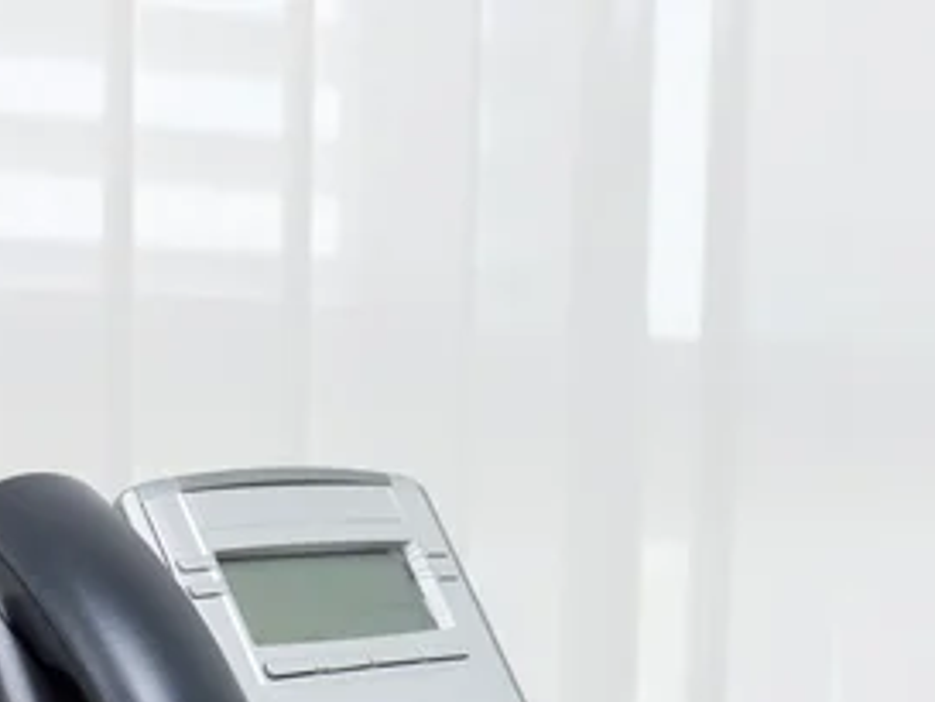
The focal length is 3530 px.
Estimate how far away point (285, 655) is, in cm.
109.2
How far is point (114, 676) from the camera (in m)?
1.005
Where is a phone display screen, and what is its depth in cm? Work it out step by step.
Pixel: (327, 597)
Edges: (231, 594), (426, 600)
Size in the image = √((426 − 231)² + (600 − 594)²) = 195 px
Physical size ≈ 6.2 cm
Depth = focal length × physical size / size in the image = 3530 × 6.2 / 195 = 112.2 cm
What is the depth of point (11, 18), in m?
1.485
